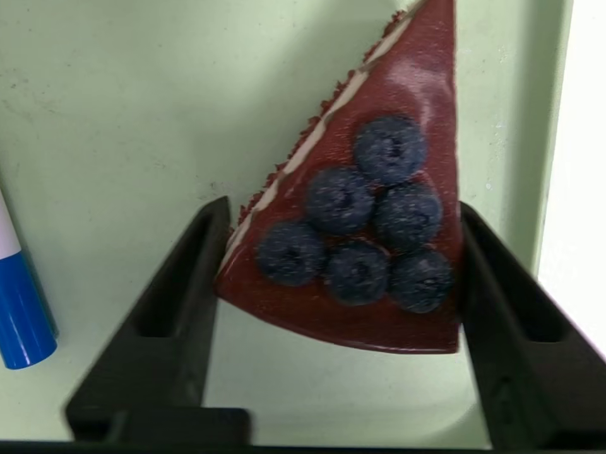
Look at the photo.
distance from camera to the chocolate cake slice seen at x=369, y=252? (in millimeters) Tell me briefly.

The chocolate cake slice seen at x=369, y=252 sits about 96 millimetres away.

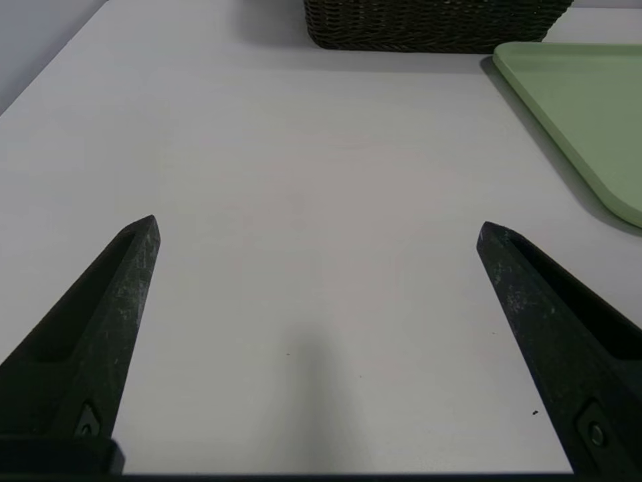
distance from camera to the spot at x=348, y=69? (in millimeters) Tell me briefly.

The spot at x=348, y=69 sits about 407 millimetres away.

